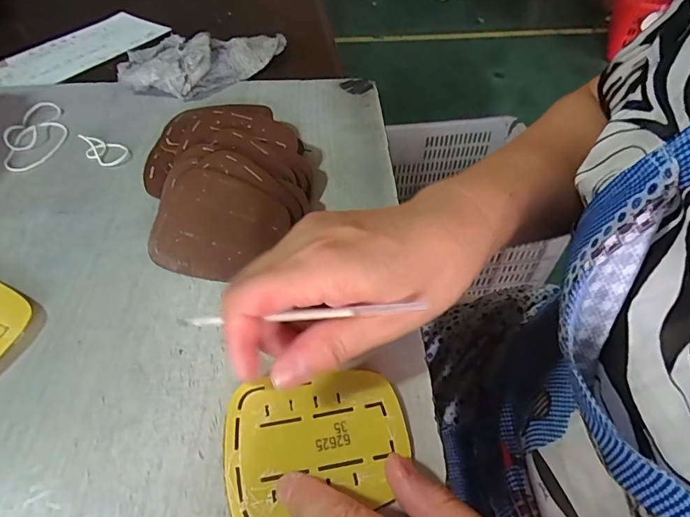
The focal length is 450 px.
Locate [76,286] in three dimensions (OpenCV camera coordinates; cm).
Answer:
(-16.4, 1.7, 27.4)

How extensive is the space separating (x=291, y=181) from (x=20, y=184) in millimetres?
204

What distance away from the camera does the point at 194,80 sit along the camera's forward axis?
408 millimetres

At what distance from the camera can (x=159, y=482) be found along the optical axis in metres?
0.205

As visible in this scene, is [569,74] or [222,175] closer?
[222,175]

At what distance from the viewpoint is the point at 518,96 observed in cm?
195.1

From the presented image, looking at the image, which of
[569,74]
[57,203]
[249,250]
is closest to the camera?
[249,250]

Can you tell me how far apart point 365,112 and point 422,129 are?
85.6 centimetres

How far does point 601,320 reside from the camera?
20.6 centimetres

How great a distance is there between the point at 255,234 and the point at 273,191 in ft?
0.114

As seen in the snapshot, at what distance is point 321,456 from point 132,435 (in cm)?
9.2

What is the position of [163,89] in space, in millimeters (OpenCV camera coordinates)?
(-164, -153, 403)

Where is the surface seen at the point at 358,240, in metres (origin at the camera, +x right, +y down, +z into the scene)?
(0.006, -0.008, 0.204)

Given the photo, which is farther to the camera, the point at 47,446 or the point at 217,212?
the point at 217,212

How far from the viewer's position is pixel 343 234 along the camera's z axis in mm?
206

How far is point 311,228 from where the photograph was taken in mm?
215

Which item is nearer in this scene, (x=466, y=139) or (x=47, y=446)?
(x=47, y=446)

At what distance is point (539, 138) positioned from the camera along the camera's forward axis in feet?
1.035

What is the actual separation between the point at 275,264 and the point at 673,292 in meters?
0.166

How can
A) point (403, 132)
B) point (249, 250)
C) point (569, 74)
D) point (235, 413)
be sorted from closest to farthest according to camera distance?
point (235, 413), point (249, 250), point (403, 132), point (569, 74)

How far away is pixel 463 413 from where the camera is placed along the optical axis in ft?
1.328

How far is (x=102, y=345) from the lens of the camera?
249 mm

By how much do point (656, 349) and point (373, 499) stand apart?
0.436ft
